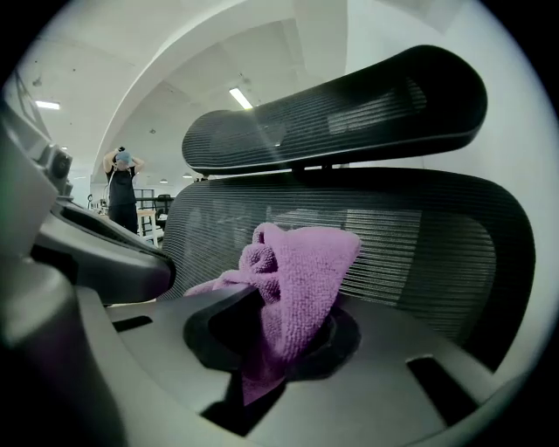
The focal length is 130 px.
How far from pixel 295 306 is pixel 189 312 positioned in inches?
2.09

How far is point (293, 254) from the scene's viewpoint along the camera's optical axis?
0.232 ft

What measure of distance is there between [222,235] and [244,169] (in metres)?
0.106

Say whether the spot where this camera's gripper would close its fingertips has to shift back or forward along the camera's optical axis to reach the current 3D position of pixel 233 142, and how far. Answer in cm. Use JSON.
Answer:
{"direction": "forward", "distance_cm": 6.9}

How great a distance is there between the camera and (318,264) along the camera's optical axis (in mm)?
67

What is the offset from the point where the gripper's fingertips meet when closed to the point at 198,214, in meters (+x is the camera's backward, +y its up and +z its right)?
(-0.124, 0.064, -0.141)

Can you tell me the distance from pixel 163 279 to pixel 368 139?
0.193 metres

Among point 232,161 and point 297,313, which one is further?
point 232,161

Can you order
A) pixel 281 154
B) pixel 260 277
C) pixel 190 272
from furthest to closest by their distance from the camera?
pixel 190 272, pixel 281 154, pixel 260 277

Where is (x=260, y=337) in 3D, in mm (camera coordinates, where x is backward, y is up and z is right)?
(-75, -84, -11)

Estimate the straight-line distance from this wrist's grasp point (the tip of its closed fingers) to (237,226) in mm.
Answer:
110

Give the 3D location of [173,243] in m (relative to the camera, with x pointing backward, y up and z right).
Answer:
(-0.237, -0.049, -0.220)

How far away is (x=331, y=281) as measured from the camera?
6.4 centimetres

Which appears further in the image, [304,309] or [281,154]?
[281,154]

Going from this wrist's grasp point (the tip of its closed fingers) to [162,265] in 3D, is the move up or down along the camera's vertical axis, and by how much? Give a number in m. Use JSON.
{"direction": "up", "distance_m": 0.025}

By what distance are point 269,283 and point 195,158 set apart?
227 millimetres

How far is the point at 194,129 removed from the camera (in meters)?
0.188

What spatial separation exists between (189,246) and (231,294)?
19.9cm

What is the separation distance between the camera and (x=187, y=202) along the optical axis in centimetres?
25.5

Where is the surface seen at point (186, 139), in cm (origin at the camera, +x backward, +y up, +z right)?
(-18.8, 14.7, -16.2)

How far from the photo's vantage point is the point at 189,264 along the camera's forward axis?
20.6 centimetres

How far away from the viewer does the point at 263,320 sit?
78mm

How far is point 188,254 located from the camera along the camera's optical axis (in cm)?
21.4

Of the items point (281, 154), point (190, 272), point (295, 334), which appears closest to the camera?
point (295, 334)

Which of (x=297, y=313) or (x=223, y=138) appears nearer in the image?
(x=297, y=313)

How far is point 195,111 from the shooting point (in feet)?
7.930

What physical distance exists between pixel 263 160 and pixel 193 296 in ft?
0.494
